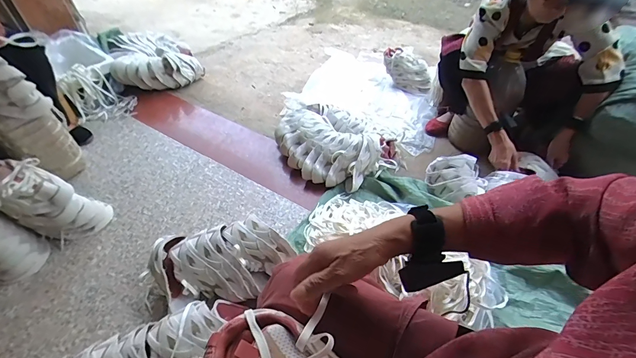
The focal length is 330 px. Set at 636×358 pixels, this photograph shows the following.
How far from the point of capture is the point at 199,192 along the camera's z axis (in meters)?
1.14

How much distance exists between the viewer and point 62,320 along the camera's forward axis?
839mm

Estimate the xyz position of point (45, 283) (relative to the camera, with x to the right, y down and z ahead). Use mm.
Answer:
(-753, 289, 912)

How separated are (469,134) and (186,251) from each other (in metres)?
1.23

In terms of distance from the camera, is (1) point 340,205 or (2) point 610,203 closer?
(2) point 610,203

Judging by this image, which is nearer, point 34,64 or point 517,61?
point 34,64

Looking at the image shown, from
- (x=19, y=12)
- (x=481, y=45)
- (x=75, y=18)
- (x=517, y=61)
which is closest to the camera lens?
(x=481, y=45)

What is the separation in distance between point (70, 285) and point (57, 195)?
10.33 inches

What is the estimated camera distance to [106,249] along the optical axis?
98.3 cm

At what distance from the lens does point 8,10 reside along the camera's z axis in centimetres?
149.8

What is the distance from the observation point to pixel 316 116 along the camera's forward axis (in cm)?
126.2

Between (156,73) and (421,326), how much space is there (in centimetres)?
158.8

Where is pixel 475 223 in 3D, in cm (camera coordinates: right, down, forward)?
(17.8, 5.0, 37.2)

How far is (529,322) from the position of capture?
82.9 centimetres

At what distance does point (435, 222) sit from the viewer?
0.37m

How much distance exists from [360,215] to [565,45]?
105.8 centimetres

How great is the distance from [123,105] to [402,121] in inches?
50.78

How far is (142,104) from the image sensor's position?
1.55m

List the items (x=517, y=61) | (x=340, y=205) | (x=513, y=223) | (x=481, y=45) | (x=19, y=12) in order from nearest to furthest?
1. (x=513, y=223)
2. (x=340, y=205)
3. (x=481, y=45)
4. (x=517, y=61)
5. (x=19, y=12)

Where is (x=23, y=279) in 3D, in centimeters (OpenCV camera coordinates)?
(-81.9, 28.0, 91.8)

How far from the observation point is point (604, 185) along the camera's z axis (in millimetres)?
328

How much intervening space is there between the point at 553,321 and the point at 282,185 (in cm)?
86.5

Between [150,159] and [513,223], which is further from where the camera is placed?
[150,159]
